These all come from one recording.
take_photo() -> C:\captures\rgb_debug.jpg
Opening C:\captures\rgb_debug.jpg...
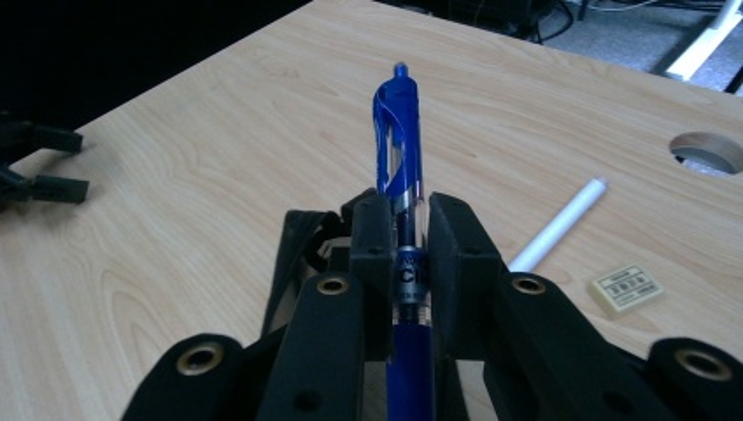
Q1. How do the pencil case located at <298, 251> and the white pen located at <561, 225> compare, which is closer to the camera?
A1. The pencil case.

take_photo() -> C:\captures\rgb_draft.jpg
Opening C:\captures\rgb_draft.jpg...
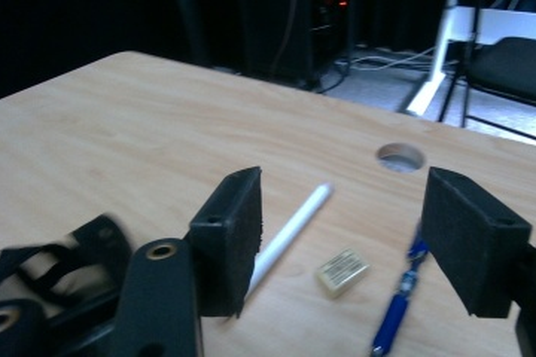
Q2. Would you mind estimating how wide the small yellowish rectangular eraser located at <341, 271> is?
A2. Approx. 0.022 m.

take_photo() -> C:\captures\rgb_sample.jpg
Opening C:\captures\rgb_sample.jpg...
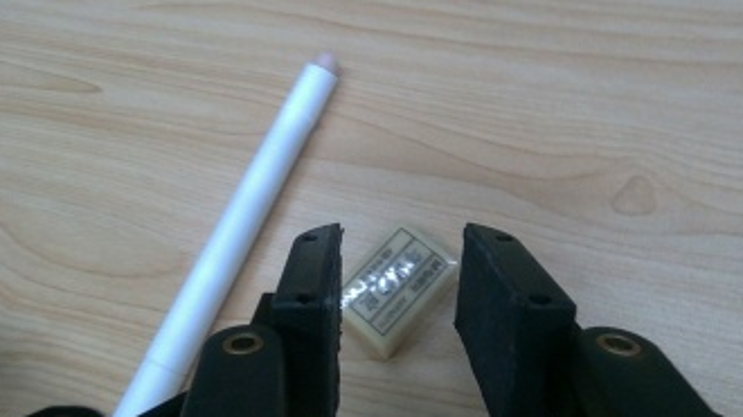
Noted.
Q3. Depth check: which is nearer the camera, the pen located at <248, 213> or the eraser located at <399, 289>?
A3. The eraser.

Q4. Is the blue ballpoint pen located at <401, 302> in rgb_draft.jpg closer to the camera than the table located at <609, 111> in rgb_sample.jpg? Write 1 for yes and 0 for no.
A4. 0

